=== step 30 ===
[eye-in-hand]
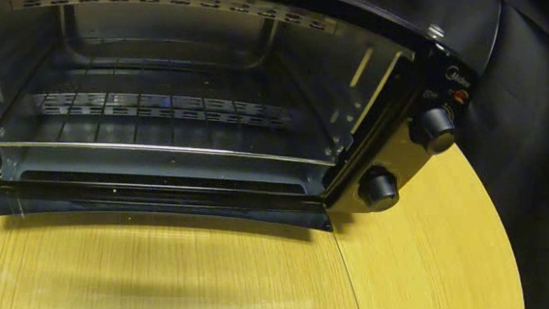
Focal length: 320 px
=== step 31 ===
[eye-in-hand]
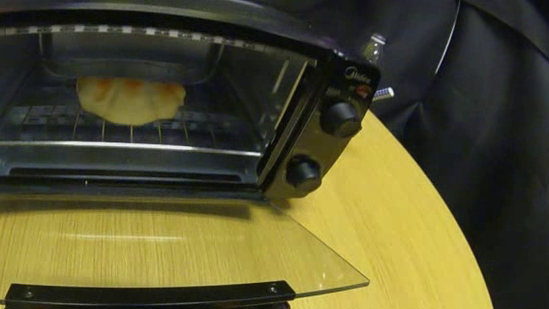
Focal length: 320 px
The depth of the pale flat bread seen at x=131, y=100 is 22.9 cm.
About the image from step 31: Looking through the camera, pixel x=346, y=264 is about 28.6 cm away.
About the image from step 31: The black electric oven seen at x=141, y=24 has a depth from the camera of 15.3 cm.
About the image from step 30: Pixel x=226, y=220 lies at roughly 21.7 cm from the camera.
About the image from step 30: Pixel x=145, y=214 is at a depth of 19.7 cm.
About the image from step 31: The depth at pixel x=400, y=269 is 31.6 cm.
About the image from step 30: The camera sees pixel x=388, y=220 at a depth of 28.3 cm.
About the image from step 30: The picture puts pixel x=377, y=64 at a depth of 17.0 cm.
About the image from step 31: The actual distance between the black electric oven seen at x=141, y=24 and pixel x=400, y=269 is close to 35.4 cm.
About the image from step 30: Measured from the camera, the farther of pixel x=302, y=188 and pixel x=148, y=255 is pixel x=302, y=188.
